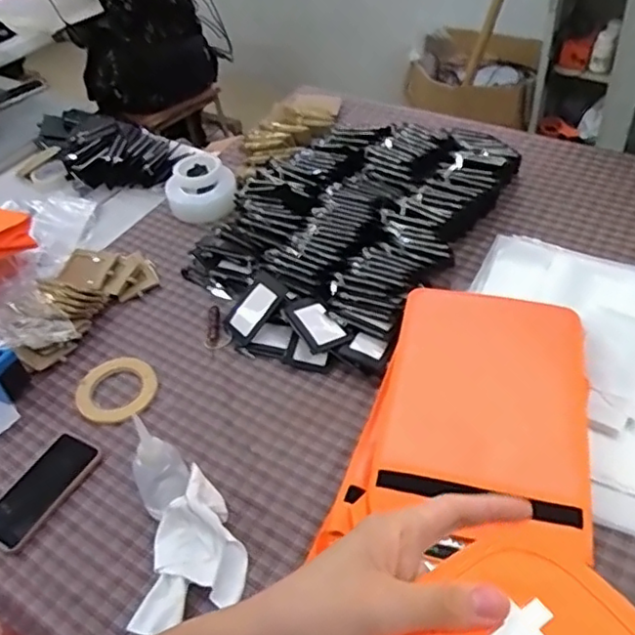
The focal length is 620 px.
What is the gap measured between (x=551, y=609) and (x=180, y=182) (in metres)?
1.056

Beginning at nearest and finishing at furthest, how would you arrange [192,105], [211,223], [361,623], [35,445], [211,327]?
[361,623]
[35,445]
[211,327]
[211,223]
[192,105]

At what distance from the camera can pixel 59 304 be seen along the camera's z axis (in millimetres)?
1013

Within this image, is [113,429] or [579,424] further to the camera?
[113,429]

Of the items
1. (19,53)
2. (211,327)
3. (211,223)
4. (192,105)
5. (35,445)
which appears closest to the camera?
(35,445)

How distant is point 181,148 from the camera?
1345 mm

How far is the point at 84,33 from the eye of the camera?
2.136m

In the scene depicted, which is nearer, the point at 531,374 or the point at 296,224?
the point at 531,374

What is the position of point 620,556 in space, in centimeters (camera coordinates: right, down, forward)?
(33.5, 26.3, 69.4)

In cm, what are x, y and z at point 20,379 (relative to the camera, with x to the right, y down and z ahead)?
(-45.1, 9.4, 93.6)

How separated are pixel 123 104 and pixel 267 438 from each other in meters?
1.460

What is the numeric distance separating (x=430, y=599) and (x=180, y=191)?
1.002m

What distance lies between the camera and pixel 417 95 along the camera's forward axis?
2167 millimetres

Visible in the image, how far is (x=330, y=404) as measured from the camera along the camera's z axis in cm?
87.6

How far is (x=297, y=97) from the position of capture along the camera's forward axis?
1408 millimetres

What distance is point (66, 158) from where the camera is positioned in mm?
1325

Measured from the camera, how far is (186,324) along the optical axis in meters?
1.021

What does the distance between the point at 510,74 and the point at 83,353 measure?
1.837 metres

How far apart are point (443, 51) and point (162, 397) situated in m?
1.988

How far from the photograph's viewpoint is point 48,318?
0.977 m

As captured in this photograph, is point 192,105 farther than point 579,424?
Yes

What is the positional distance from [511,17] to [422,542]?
2044mm

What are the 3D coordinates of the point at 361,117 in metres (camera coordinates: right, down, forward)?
(0.102, -0.459, 1.413)
